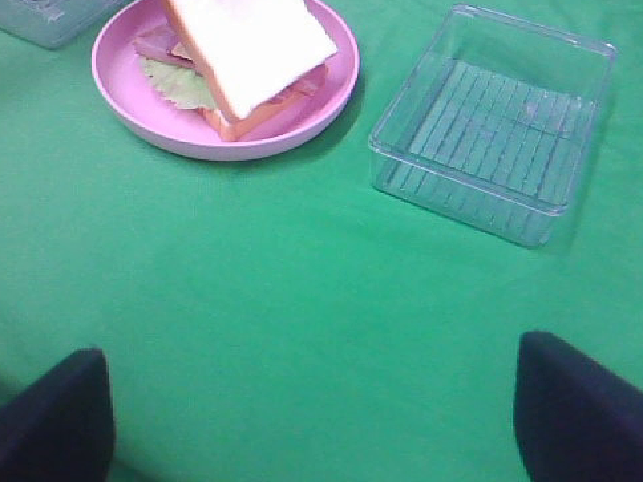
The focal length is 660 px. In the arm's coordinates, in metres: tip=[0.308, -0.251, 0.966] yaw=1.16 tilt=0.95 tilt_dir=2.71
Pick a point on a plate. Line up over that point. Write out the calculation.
Plate: pixel (169, 128)
Spot straight below the gripper: below the image
Offset right in the image ≈ -0.084 m
Offset up in the image ≈ 0.284 m
Image right, in the arm's axes = (cos(yaw), sin(yaw)) = (cos(1.16), sin(1.16)) = (0.399, 0.917)
Image up, in the arm's axes = (-sin(yaw), cos(yaw)) = (-0.917, 0.399)
Move = offset right · image right + offset up · image up = -0.084 · (0.399, 0.917) + 0.284 · (-0.917, 0.399) = (-0.294, 0.036) m
Target = tip + move = (0.308, -0.251) + (-0.294, 0.036) = (0.014, -0.215) m
Length of the move = √((-0.294)² + 0.036²) = 0.296 m
Lined up before moving (within 0.02 m)? 0.296 ≥ 0.02, so no
